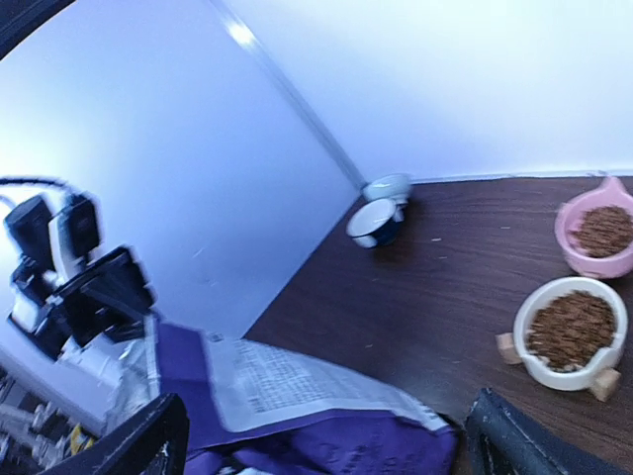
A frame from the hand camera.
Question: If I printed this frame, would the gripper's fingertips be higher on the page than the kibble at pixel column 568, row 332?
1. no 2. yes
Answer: 1. no

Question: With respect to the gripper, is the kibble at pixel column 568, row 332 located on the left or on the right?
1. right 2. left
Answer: 1. right

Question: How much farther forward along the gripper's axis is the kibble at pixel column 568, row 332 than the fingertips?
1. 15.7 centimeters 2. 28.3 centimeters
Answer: 1. 15.7 centimeters

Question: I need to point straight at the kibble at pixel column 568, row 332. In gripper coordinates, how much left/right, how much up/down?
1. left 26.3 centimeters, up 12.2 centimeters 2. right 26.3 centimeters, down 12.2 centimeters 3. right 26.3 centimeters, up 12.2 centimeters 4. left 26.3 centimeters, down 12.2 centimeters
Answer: 2. right 26.3 centimeters, down 12.2 centimeters

